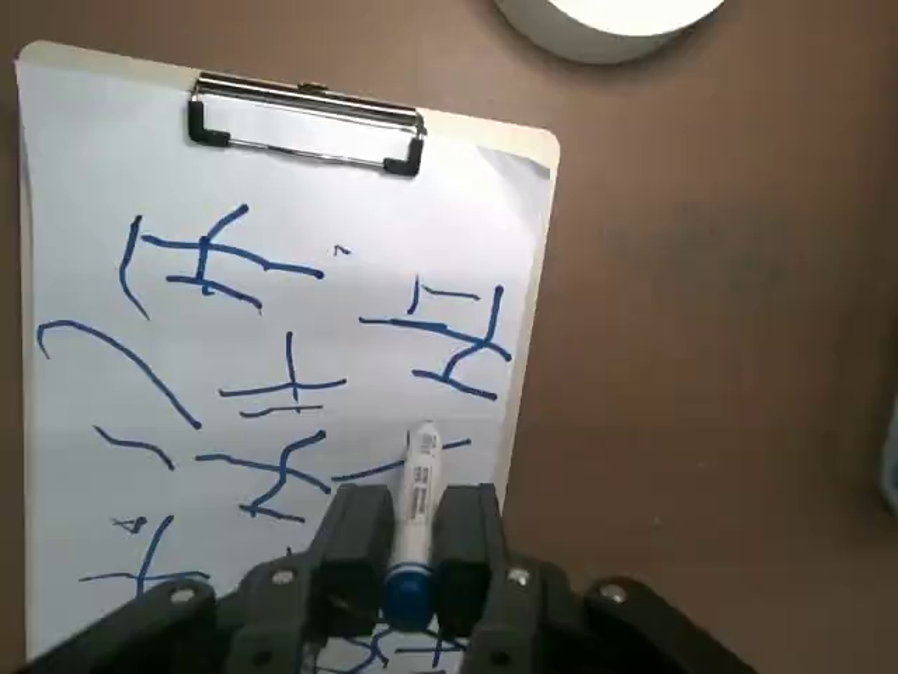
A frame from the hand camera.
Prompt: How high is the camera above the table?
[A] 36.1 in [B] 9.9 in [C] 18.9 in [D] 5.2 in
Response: B

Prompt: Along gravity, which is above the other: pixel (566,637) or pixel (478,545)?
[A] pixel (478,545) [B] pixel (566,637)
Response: B

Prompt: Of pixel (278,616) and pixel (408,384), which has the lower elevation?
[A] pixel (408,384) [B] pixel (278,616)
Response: A

